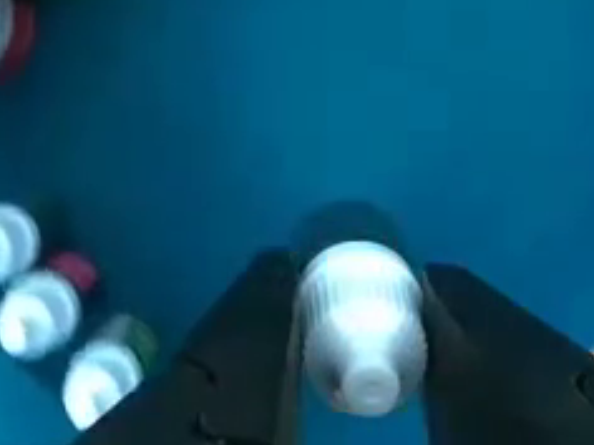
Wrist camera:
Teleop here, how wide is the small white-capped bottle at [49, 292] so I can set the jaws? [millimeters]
19mm.
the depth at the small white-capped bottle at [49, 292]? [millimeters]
197mm.
